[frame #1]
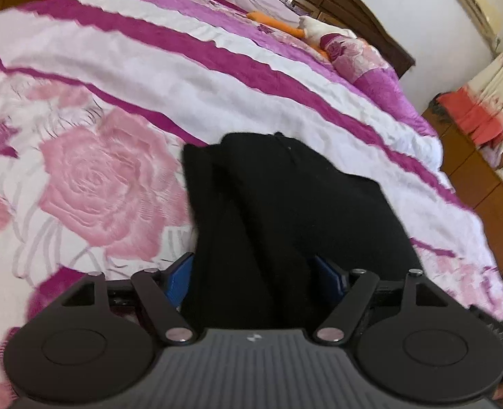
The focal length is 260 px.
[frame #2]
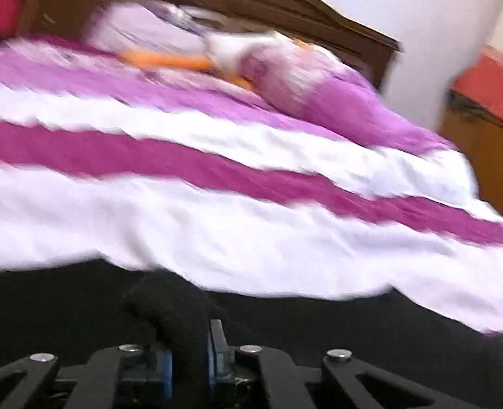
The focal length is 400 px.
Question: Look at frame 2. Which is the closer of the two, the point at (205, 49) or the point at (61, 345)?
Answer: The point at (61, 345).

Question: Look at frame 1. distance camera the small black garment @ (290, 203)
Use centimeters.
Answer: About 18.0 cm.

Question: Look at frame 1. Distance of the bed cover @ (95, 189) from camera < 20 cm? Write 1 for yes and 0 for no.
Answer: 1

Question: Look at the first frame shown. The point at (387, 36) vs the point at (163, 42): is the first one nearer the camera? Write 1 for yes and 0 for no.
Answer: 0

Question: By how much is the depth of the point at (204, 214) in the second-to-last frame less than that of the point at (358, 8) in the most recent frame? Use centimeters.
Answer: 185.8 cm.

